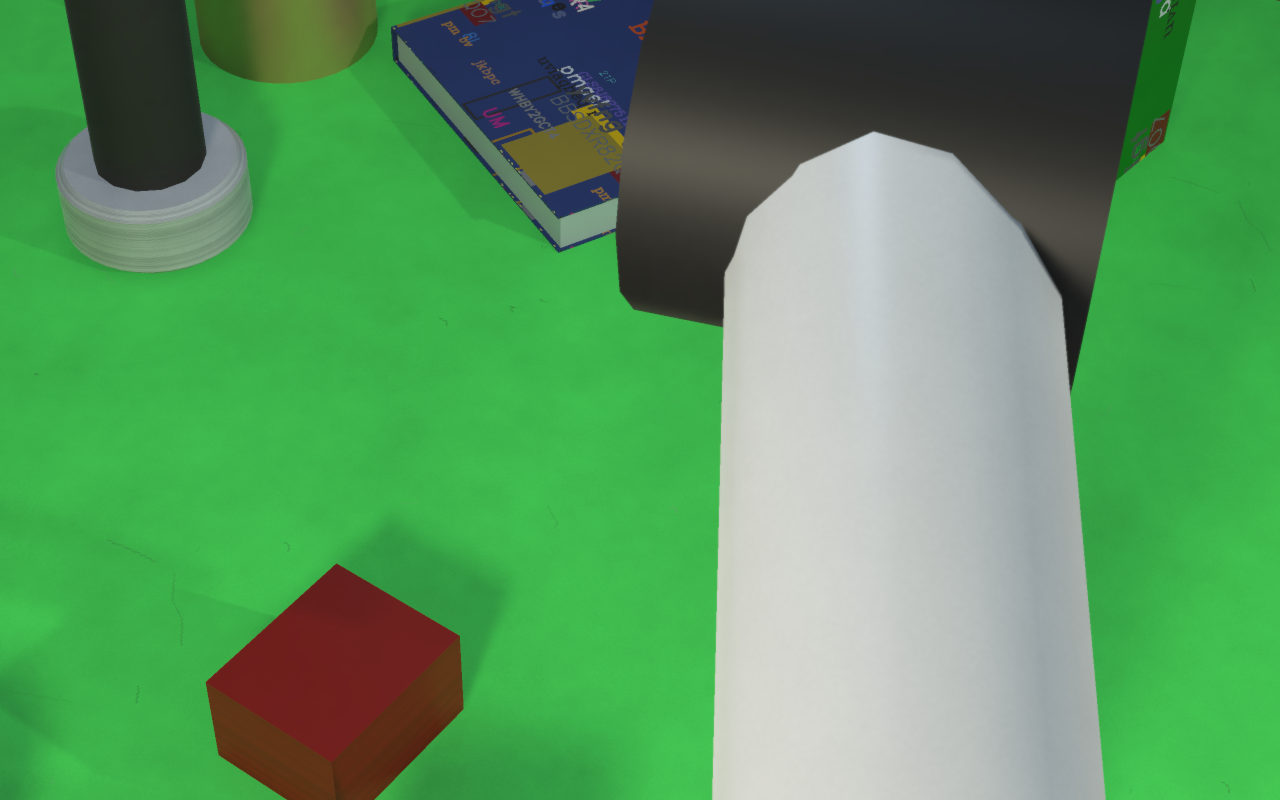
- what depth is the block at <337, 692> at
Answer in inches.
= 30.4
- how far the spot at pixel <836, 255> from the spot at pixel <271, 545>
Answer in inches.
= 23.5
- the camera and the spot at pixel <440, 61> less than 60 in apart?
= Yes
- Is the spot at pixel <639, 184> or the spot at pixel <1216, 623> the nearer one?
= spot at pixel <639, 184>
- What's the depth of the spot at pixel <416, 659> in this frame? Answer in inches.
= 30.9
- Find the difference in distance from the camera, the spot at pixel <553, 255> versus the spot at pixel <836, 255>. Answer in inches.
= 27.3
